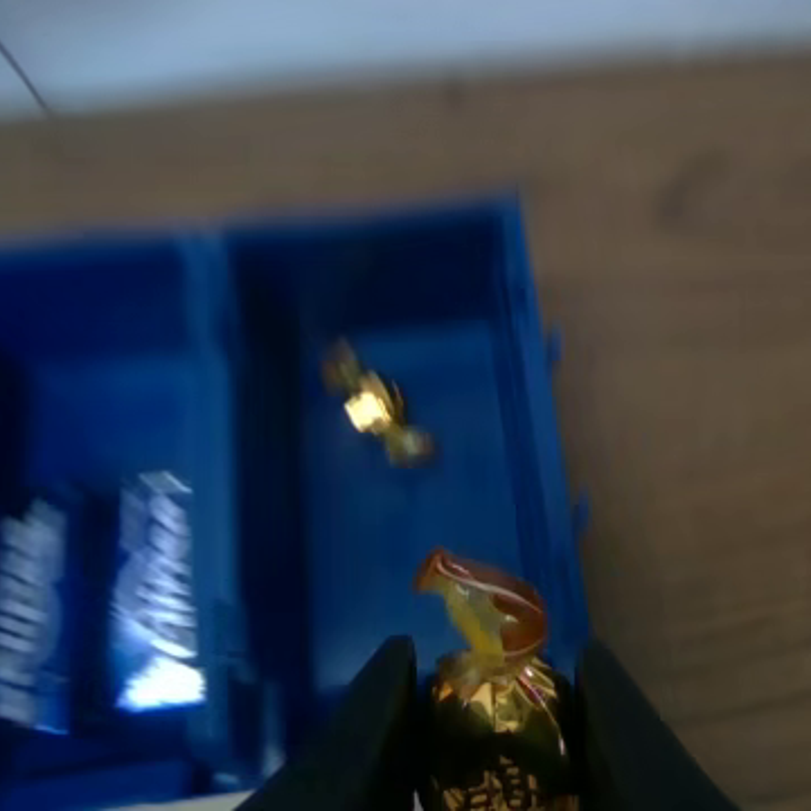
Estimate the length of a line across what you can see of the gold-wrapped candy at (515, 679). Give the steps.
Physical size ≈ 1.4 cm
Edges: (433, 681), (563, 679)
Size in pixels = √((563 − 433)² + (681 − 679)²) = 130 px
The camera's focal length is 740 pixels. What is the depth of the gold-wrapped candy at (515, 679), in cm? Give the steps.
Distance = focal length × physical size ÷ size in pixels = 740 × 1.4 ÷ 130 = 8.0 cm
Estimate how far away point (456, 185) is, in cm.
33.4
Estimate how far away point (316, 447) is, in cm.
28.3
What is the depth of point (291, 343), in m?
0.287
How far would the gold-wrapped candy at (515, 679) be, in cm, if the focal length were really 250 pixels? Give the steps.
Distance = focal length × physical size ÷ size in pixels = 250 × 1.4 ÷ 130 = 2.7 cm
